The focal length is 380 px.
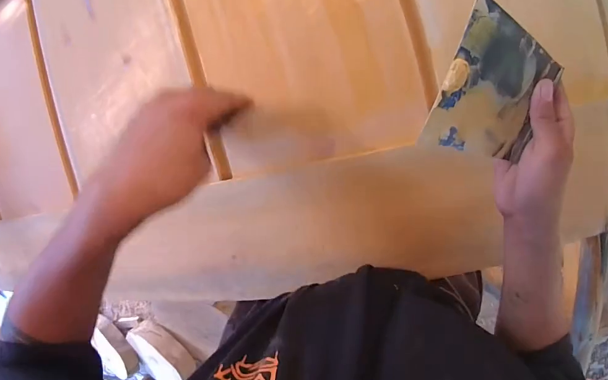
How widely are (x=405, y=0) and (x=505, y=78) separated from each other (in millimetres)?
119

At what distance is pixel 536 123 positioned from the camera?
0.808 feet

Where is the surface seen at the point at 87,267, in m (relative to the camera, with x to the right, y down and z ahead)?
(-0.141, 0.055, 0.222)

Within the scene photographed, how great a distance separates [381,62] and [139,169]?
0.737ft

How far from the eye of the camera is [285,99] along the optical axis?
1.145 feet

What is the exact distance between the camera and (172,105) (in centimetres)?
24.6

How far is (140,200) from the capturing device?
0.755 ft

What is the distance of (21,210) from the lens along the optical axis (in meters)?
0.460

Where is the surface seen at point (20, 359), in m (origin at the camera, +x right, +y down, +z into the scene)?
(-0.202, 0.137, 0.208)

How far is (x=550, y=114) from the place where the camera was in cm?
24.1

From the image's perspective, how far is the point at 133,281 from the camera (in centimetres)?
43.4

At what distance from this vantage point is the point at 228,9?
0.331m

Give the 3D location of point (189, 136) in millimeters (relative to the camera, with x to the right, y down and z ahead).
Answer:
(-75, -35, 242)

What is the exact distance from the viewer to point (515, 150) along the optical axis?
0.276 meters
